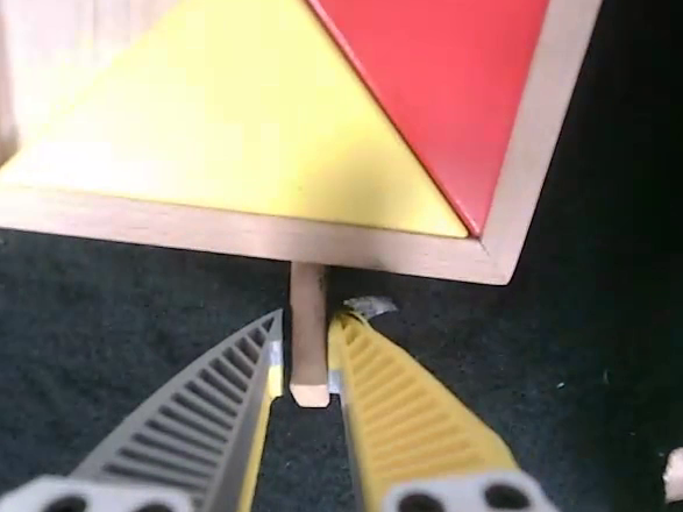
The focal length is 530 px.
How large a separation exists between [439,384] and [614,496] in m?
0.102

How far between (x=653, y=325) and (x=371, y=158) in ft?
0.279

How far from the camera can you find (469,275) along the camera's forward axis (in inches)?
4.77

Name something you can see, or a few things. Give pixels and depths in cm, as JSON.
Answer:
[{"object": "yellow triangle", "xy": [229, 102], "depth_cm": 10.6}, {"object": "wooden tray", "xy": [194, 226], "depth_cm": 11.5}, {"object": "red triangle", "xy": [428, 68], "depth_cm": 10.3}]

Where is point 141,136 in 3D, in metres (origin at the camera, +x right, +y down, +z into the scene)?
(-0.042, -0.025, 0.108)

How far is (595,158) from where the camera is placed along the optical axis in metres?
0.117

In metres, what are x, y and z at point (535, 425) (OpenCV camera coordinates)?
(0.054, 0.047, 0.151)

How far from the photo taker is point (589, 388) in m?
0.145

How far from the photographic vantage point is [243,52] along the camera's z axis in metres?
0.102

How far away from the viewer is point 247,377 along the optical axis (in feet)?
0.343

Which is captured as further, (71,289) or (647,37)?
(71,289)

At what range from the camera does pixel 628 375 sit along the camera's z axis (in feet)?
0.471

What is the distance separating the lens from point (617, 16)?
10.5 cm

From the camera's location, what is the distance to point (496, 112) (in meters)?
0.107

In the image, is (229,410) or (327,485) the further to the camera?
(327,485)

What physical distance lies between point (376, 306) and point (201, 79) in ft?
0.219

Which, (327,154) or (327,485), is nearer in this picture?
(327,154)
